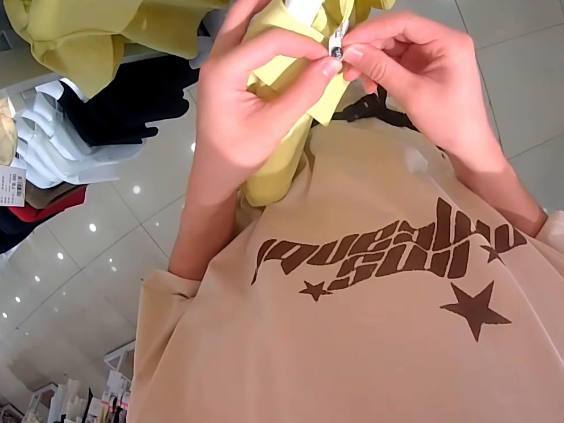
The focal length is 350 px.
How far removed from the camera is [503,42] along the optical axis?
125.1cm

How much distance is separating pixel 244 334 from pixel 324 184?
157 mm

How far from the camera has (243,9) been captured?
22.9 cm

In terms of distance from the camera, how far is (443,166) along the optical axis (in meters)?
0.33

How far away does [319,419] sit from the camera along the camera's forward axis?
0.16 m

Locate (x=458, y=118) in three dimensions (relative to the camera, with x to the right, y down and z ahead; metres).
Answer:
(0.125, -0.070, 0.225)

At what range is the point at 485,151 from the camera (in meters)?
0.24

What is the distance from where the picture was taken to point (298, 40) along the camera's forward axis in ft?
0.72

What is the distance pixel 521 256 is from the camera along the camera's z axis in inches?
8.76

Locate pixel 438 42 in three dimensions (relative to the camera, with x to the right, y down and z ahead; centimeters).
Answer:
(10.2, -12.2, 20.7)

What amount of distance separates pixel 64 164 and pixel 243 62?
67.1 centimetres

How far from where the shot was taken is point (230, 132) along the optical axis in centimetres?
23.8

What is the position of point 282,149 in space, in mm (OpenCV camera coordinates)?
(-1, -51, 288)

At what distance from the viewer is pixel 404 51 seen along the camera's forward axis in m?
0.25
